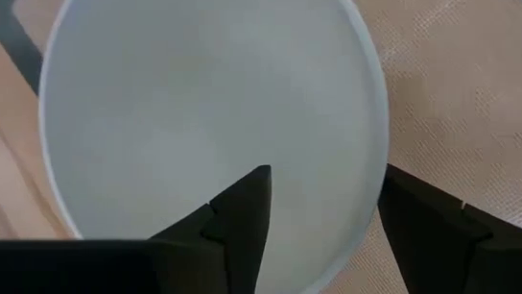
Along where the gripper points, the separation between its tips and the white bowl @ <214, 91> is 58 millimetres.
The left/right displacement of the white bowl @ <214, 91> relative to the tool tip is 50 millimetres left.
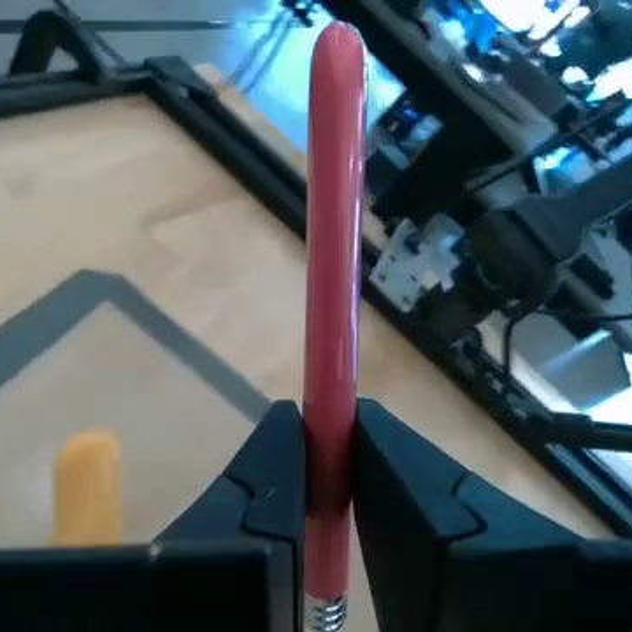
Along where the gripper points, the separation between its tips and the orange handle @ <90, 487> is 27 millimetres.
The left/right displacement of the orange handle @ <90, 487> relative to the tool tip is 56 millimetres left.
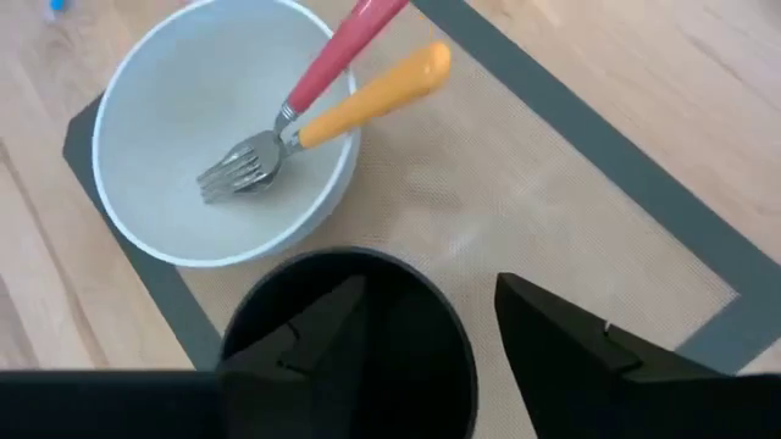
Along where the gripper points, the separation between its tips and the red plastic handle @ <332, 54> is 105 millimetres.
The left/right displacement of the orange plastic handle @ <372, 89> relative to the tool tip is 19 millimetres left.
